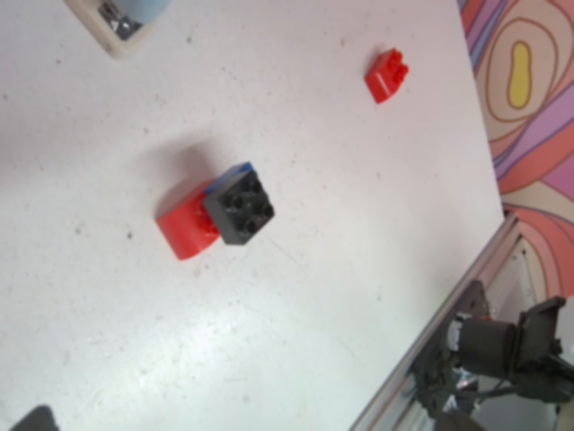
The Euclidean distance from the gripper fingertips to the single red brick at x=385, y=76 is 39.8 centimeters.
